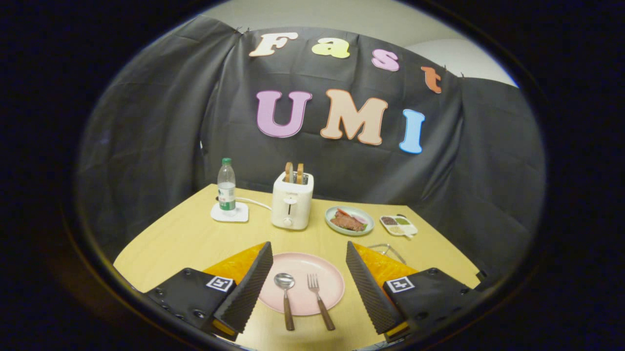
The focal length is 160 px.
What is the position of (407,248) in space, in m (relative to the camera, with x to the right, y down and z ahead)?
(0.338, 0.282, 0.471)

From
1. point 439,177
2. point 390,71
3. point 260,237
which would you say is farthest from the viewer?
point 439,177

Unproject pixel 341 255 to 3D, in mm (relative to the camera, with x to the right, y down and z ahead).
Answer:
(75, 249, 422)

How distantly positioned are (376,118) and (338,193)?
21.59 inches

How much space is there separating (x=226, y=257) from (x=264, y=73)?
1035 millimetres

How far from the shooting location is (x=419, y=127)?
80.4cm

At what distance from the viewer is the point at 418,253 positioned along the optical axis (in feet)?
1.435

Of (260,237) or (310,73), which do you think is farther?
(310,73)

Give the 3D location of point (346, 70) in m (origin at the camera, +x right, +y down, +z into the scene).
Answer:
(0.180, -0.750, 0.706)

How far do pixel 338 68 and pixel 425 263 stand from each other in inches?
45.43

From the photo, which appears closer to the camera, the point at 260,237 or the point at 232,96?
the point at 260,237

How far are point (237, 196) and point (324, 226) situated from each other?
0.418 m

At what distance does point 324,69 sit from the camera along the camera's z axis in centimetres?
70.3

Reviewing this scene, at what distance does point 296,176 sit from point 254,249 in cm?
46.9

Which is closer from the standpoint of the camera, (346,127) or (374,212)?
(374,212)

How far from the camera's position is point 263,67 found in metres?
0.681

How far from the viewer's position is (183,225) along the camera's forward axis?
0.373 metres

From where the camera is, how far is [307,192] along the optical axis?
474mm

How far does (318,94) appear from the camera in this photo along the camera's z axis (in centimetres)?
75.6

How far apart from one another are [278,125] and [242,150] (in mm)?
262

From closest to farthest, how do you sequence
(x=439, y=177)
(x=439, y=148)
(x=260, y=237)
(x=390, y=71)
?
(x=260, y=237), (x=390, y=71), (x=439, y=148), (x=439, y=177)

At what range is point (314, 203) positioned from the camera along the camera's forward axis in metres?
0.740

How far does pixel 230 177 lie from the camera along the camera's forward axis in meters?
0.465
